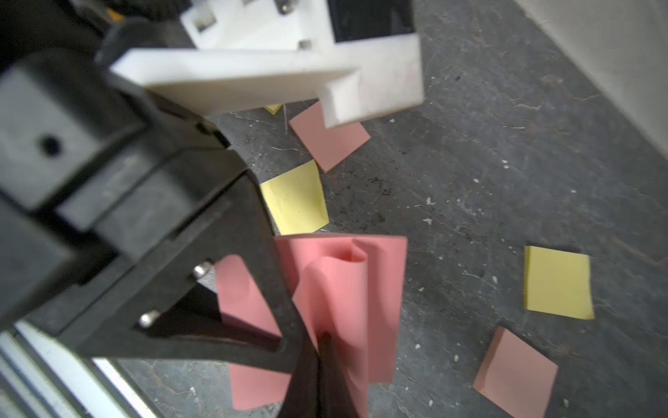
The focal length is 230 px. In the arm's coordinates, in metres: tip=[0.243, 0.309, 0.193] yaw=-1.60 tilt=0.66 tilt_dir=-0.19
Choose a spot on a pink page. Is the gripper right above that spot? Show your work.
Pink page: at (314, 137)
Where the gripper would land: (303, 286)
Gap right in the image ≈ 0.009 m
Gap up in the image ≈ 0.170 m
Image right, in the arm's axes = (cos(yaw), sin(yaw)) = (cos(-1.60), sin(-1.60)) = (-0.029, -1.000)
Image up, in the arm's axes = (-sin(yaw), cos(yaw)) = (1.000, -0.029)
Move = gap right × image right + gap up × image up = 0.009 × (-0.029, -1.000) + 0.170 × (1.000, -0.029) = (0.170, -0.014) m
Target = tip + move = (0.243, 0.309) + (0.170, -0.014) = (0.413, 0.295) m
Distance to move = √(0.170² + (-0.014)²) = 0.171 m
Lined up (within 0.02 m)? 0.171 ≥ 0.02, so no
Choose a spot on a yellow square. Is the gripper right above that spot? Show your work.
Yellow square: at (557, 289)
Where the gripper would land: (303, 286)
Gap right in the image ≈ 0.329 m
Gap up in the image ≈ -0.004 m
Image right, in the arm's axes = (cos(yaw), sin(yaw)) = (cos(-1.60), sin(-1.60)) = (-0.029, -1.000)
Image up, in the arm's axes = (-sin(yaw), cos(yaw)) = (1.000, -0.029)
Move = gap right × image right + gap up × image up = 0.329 × (-0.029, -1.000) + (-0.004) × (1.000, -0.029) = (-0.014, -0.329) m
Target = tip + move = (0.243, 0.309) + (-0.014, -0.329) = (0.229, -0.020) m
Distance to move = √((-0.014)² + (-0.329)²) = 0.329 m
Lined up (within 0.02 m)? 0.329 ≥ 0.02, so no
